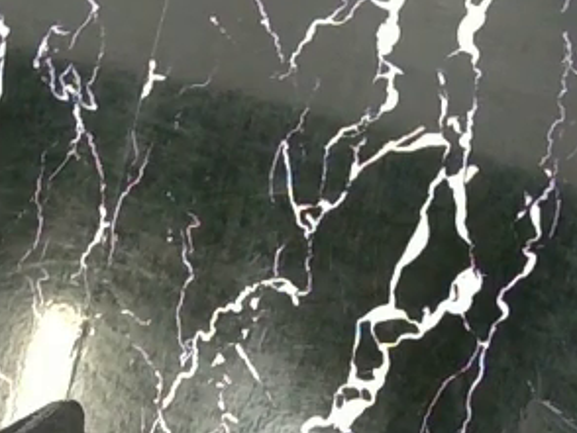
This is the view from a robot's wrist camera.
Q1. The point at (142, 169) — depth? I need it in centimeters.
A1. 33.7 cm

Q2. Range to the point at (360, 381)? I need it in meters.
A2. 0.325 m

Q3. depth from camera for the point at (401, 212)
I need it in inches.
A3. 12.9 in

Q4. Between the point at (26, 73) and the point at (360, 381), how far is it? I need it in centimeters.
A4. 19.5 cm

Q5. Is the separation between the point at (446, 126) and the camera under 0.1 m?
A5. no

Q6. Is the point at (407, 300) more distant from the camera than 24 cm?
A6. yes

